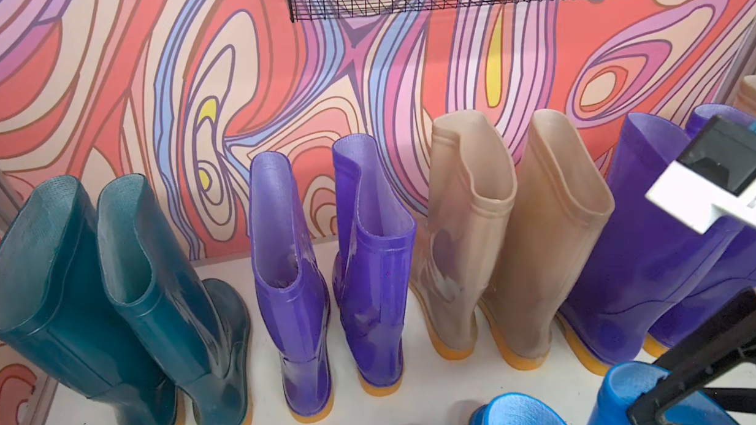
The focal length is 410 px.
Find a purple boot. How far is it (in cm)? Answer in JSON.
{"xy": [375, 224], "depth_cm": 33.9}
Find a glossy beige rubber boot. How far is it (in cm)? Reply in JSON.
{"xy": [563, 208], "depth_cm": 36.2}
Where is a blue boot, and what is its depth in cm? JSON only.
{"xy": [187, 316], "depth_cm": 36.3}
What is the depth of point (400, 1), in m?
0.557
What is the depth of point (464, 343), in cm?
52.7
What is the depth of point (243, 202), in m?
0.687
